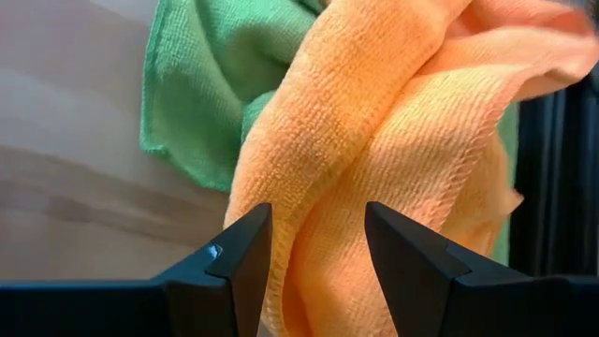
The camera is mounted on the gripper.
Could you check if the orange towel near (372, 131) is to the left or right of the lime green microfiber towel near (223, 43) in this image?
Right.
Toward the lime green microfiber towel near (223, 43), does the orange towel near (372, 131) need to move up or down in the image?
Up.
gripper goes 10 cm forward, fingertips short of the lime green microfiber towel near (223, 43)? (Y/N)
N.
